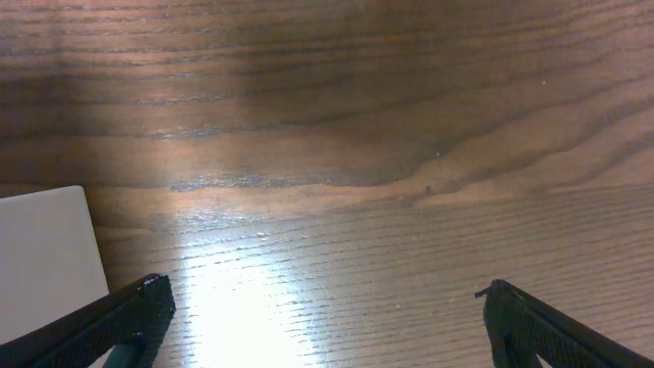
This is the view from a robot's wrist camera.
Input: Quick one: depth of point x=650, y=242? A rough figure will do.
Output: around 195 mm
Input: i need the depth for point x=31, y=142
A rough figure will do.
Output: around 159 mm
Input: How far is point x=506, y=311 from where the picture was taken? A rough figure will do.
Output: around 83 mm
Input: Let me know whether point x=372, y=162 is farther from the camera than 130 mm.
Output: yes
Input: What's the distance to point x=190, y=202 from the camera position? A rough figure will do.
Output: around 169 mm
Input: how about point x=374, y=228, is it farther than 90 mm from the camera
Output: yes
Input: Camera-to-point x=47, y=237 range? A rough figure will do.
Output: around 163 mm
